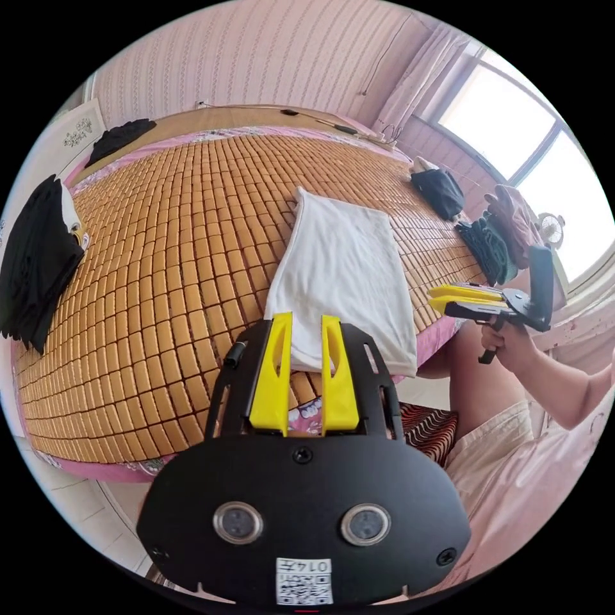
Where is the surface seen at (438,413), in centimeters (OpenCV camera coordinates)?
(28.9, 22.8, 31.0)

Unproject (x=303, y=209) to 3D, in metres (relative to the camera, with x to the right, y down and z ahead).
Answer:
(-0.014, -0.189, 0.302)

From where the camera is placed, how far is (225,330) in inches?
8.74

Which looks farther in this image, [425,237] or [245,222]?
[425,237]

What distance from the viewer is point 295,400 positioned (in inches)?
8.45

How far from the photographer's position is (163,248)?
0.767 ft

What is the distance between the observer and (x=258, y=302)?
0.819ft

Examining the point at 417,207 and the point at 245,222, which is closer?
the point at 245,222

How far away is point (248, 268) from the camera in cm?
26.3

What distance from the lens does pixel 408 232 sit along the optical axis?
0.430m

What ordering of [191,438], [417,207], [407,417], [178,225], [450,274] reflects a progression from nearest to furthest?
[191,438] → [178,225] → [407,417] → [450,274] → [417,207]

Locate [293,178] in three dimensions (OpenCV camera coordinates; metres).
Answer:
(-0.045, -0.353, 0.399)

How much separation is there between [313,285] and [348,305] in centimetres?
6.1

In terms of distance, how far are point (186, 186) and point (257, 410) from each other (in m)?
0.484

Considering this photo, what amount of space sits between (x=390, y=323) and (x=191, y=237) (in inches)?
14.47

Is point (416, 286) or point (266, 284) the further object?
point (416, 286)

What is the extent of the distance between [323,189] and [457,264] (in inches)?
18.92

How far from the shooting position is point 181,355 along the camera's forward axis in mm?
192

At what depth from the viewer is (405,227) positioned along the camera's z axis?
0.437 metres

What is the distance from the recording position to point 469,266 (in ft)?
1.636

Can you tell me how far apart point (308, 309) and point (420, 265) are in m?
0.321

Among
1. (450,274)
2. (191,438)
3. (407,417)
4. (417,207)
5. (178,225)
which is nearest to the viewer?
(191,438)

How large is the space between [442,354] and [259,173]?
70.8cm
